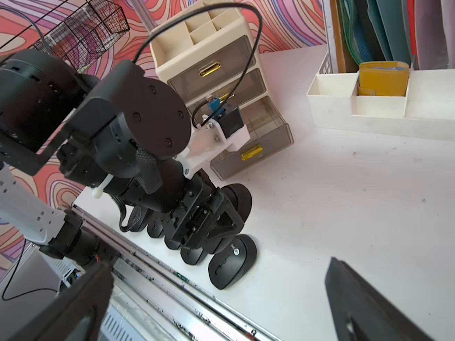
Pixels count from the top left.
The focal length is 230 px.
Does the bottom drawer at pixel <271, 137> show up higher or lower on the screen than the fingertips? In the 2D image, the bottom drawer at pixel <271, 137> appears higher than the fingertips.
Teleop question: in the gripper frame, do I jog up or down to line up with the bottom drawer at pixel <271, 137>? Move the gripper down.
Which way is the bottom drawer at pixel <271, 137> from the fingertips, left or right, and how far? Something like 0.105m to the right.
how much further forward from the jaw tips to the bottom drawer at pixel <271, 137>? Still 0.399m.
